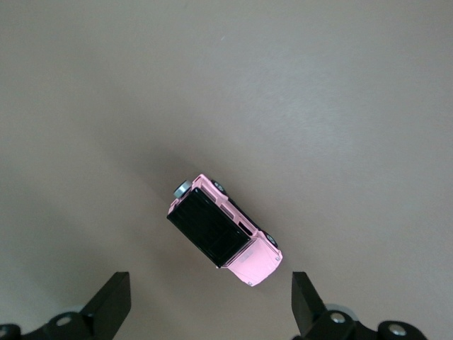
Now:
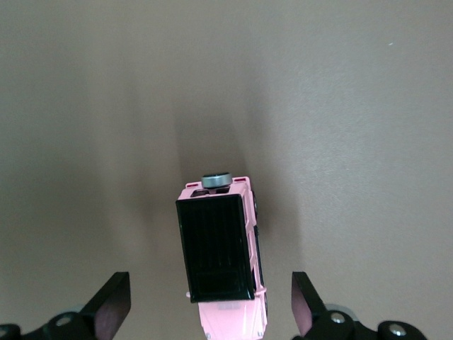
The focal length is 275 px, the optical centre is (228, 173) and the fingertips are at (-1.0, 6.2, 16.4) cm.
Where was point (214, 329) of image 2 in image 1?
[251, 277]
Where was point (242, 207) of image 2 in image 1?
[203, 192]
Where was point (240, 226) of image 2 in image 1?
[210, 204]
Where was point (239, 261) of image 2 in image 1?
[225, 223]
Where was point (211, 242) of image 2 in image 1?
[202, 225]
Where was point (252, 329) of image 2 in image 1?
[270, 259]
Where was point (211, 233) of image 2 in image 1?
[198, 219]
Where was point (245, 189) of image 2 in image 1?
[201, 181]
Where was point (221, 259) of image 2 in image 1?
[215, 230]
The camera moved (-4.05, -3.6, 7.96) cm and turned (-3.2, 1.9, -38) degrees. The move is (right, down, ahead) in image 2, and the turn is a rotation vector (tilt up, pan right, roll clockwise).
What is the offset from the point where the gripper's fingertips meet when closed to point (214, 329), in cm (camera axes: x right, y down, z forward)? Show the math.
Match in image 1: (251, 277)
Lens distortion: small
Without the rotation = (251, 277) rotated by (3.2, -1.9, 38) degrees = (179, 250)
Parallax in y = 250 − 329 = -79 px
Pixels from centre = 250 − 173 = 77 px
Depth = (focal length × move down − pixels from centre × move ahead) / parallax = (275 × (-3.6) − 77 × 7.96) / (-79) = (-990 − 612.92) / (-79) = -1602.92 / (-79) = 20.3 cm
Right of the camera ≈ -1.0 cm
Down from the camera ≈ 11.7 cm
Offset = (right, down, depth) − fingertips = (-1.0, 11.7, 20.3) − (-1.0, 6.2, 16.4) = (0.0, 5.5, 3.9) cm
Would closing now pinch that exact spot? no
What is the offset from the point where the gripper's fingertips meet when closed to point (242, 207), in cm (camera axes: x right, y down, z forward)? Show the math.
Match in image 1: (203, 192)
Lens distortion: small
Without the rotation = (203, 192) rotated by (3.2, -1.9, 38) degrees = (193, 155)
Parallax in y = 155 − 207 = -52 px
Pixels from centre = 155 − 173 = -18 px
Depth = (focal length × move down − pixels from centre × move ahead) / parallax = (275 × (-3.6) − (-18) × 7.96) / (-52) = (-990 − (-143.28)) / (-52) = -846.72 / (-52) = 16.3 cm
Right of the camera = (x − centre x) × depth / focal length = (242 − 228) × 16.3 / 275 = 0.8 cm
Down from the camera = (y − centre y) × depth / focal length = (207 − 173) × 16.3 / 275 = 2.0 cm
Offset = (right, down, depth) − fingertips = (0.8, 2.0, 16.3) − (-1.0, 6.2, 16.4) = (1.8, -4.2, -0.1) cm
Would closing now pinch that exact spot? no
